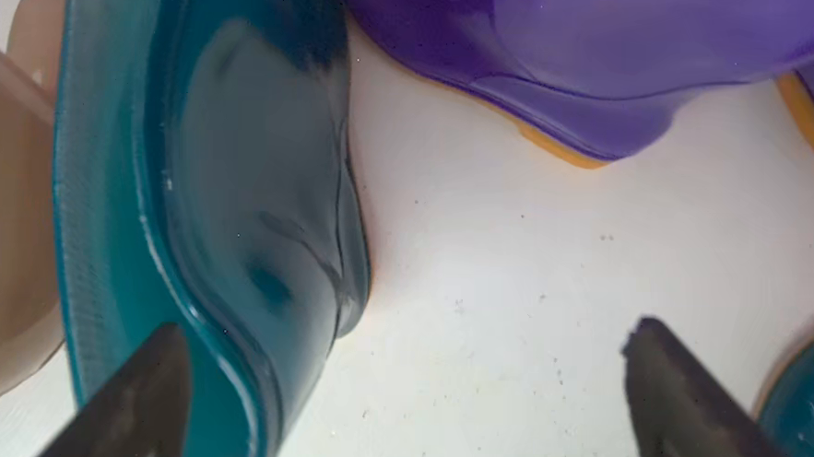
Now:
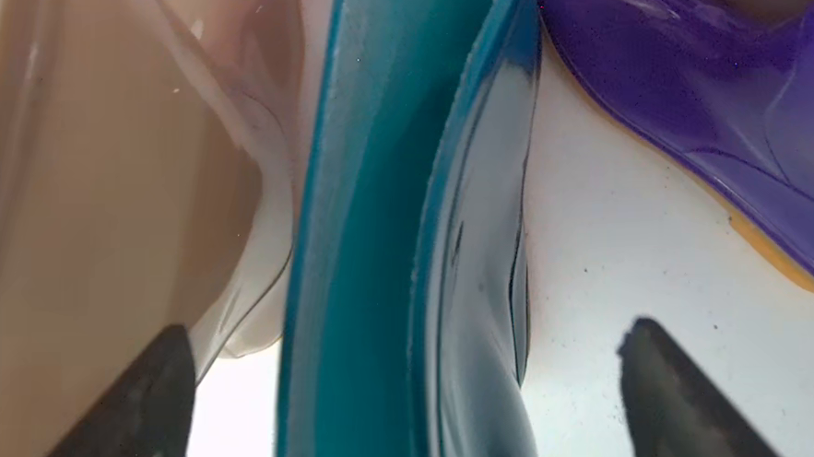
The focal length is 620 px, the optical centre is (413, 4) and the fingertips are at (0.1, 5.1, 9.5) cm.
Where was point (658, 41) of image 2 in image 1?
[426, 0]
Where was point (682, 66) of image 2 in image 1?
[448, 14]
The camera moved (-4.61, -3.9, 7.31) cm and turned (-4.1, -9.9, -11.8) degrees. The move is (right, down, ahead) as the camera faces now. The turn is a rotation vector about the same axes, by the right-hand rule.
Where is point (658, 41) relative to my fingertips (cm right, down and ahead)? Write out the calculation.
Match in image 1: (426, 0)
Lens distortion: small
Without the rotation = (426, 0) rotated by (4.1, 9.9, 11.8) degrees = (539, -31)
Disparity in x = 539 − 658 = -119 px
Pixels from centre = 539 − 413 = 126 px
Depth = (focal length × move right − pixels from centre × move ahead) / disparity = (620 × (-4.61) − 126 × 7.31) / (-119) = (-2858.2 − 921.06) / (-119) = -3779.26 / (-119) = 31.8 cm
Right of the camera = (x − centre x) × depth / focal length = (658 − 413) × 31.8 / 620 = 12.6 cm
Down from the camera = (y − centre y) × depth / focal length = (41 − 4) × 31.8 / 620 = 1.9 cm
From the fingertips = (right, down, depth) − fingertips = (12.6, 1.9, 31.8) − (0.1, 5.1, 9.5) = (12.5, -3.2, 22.3) cm
Between the fingers? no
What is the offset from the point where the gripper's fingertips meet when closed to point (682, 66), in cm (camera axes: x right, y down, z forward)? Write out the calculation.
Match in image 1: (448, 14)
Lens distortion: small
Without the rotation = (448, 14) rotated by (4.1, 9.9, 11.8) degrees = (559, -12)
Disparity in x = 559 − 682 = -123 px
Pixels from centre = 559 − 413 = 146 px
Depth = (focal length × move right − pixels from centre × move ahead) / disparity = (620 × (-4.61) − 146 × 7.31) / (-123) = (-2858.2 − 1067.26) / (-123) = -3925.46 / (-123) = 31.9 cm
Right of the camera ≈ 13.9 cm
Down from the camera ≈ 3.0 cm
From the fingertips = (right, down, depth) − fingertips = (13.9, 3.0, 31.9) − (0.1, 5.1, 9.5) = (13.8, -2.1, 22.4) cm
Between the fingers? no
